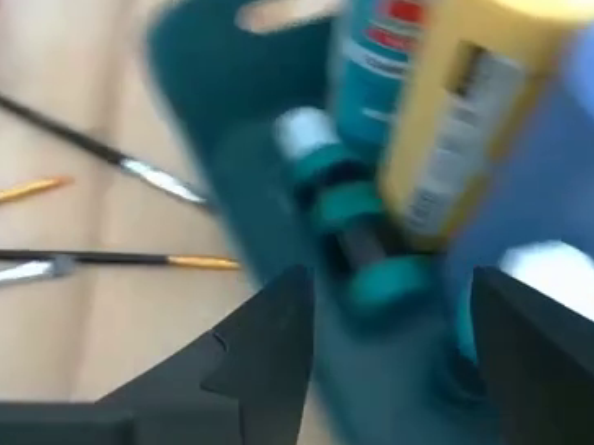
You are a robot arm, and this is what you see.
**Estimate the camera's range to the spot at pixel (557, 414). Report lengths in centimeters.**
6.8 centimeters

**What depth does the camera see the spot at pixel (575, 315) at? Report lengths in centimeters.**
7.8 centimeters

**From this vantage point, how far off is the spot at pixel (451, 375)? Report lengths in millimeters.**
194 millimeters

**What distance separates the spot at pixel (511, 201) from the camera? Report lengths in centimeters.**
15.3 centimeters

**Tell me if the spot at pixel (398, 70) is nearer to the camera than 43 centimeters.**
yes

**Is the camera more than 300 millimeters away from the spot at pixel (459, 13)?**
no

